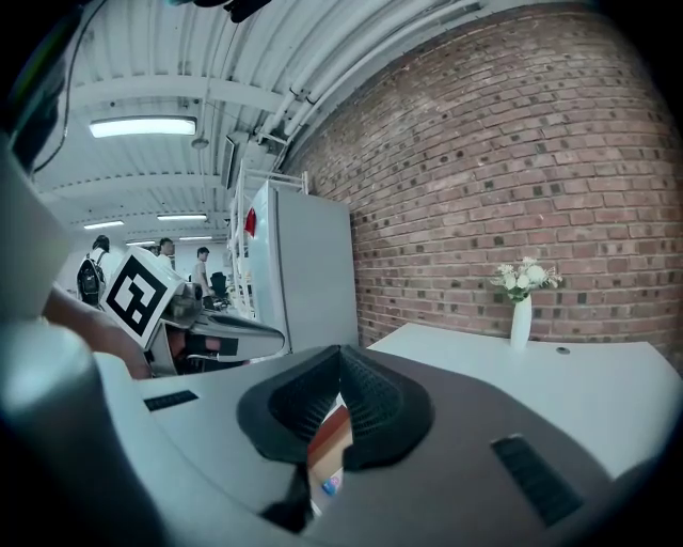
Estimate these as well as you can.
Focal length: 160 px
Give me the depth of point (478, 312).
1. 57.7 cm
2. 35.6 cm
1. 57.7 cm
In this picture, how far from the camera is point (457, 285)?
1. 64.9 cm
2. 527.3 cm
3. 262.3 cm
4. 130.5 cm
1. 64.9 cm
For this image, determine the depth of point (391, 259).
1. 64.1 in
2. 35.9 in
2. 35.9 in
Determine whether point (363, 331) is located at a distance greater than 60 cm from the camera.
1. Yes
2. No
1. Yes
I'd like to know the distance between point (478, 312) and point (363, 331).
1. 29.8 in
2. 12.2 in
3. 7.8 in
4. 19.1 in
1. 29.8 in
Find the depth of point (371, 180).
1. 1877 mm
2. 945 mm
2. 945 mm
